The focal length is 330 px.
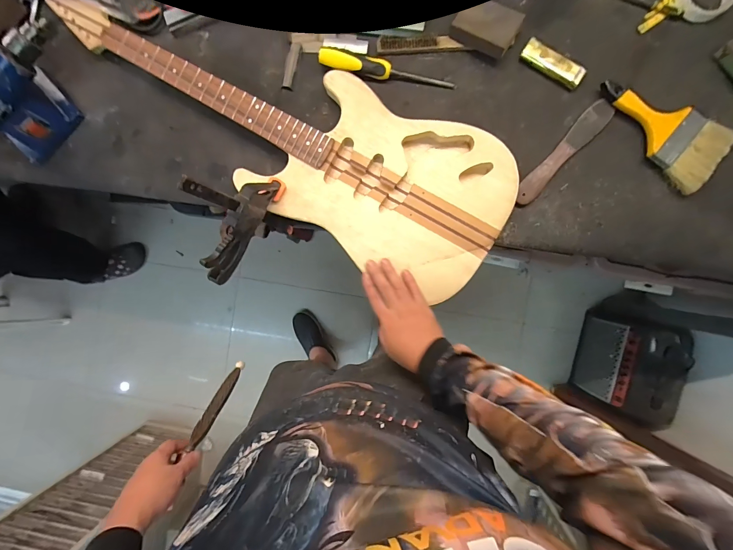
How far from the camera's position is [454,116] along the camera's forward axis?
59.2 cm

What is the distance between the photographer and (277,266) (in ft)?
4.672

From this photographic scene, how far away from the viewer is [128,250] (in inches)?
56.04

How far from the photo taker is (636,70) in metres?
0.553

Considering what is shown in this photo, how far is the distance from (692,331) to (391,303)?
1.085m

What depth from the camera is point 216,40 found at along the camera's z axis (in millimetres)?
626

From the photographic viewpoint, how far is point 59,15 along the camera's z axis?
0.630m

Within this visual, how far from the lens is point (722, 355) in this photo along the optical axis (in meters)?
0.920

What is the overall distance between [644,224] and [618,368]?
75.6 centimetres

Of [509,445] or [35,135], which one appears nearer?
[509,445]

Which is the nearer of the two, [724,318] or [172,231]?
[724,318]

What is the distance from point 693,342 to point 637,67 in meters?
0.909

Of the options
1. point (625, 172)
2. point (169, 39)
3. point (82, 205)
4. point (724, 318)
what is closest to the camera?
point (625, 172)

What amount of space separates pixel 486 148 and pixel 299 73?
1.199 feet

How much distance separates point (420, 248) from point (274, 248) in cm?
96.5

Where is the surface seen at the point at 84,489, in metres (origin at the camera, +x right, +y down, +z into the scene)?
(-0.899, 0.684, 1.046)

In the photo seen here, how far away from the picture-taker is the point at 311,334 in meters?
1.340

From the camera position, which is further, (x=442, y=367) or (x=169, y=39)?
(x=169, y=39)

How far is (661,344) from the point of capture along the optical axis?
1014 millimetres

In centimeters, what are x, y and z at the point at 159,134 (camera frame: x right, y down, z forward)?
(-39.9, -27.0, 63.2)

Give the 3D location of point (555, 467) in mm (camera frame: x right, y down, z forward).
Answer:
(190, 194, 330)

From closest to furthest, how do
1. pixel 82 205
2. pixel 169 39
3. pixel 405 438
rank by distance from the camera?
1. pixel 405 438
2. pixel 169 39
3. pixel 82 205

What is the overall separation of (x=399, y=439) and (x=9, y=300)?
2038 mm
